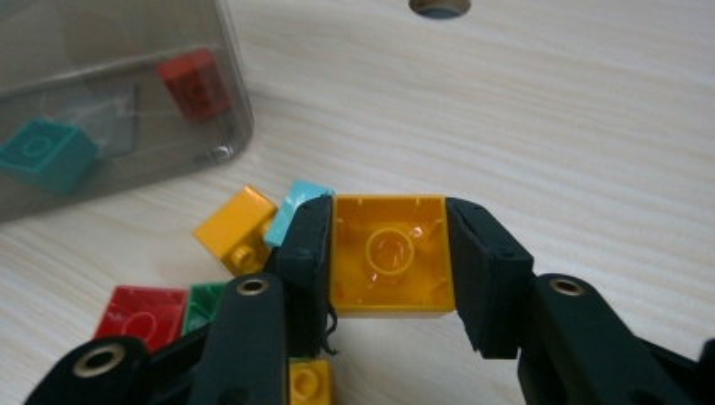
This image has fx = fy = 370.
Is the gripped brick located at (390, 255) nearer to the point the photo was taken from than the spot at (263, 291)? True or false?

False

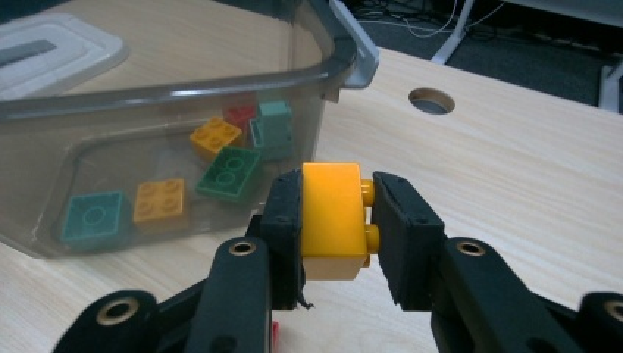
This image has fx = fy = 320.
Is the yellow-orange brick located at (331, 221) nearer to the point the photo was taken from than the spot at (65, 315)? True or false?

True

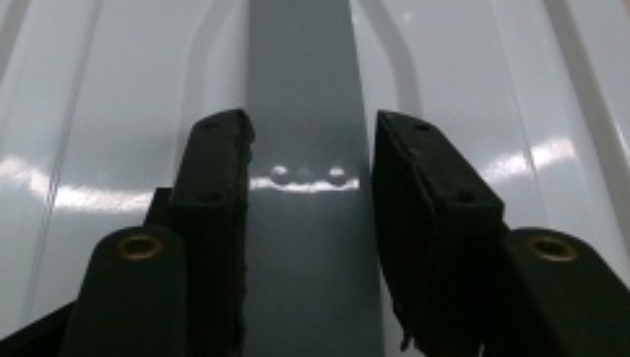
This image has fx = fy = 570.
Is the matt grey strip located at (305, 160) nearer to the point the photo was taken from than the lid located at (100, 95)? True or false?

True

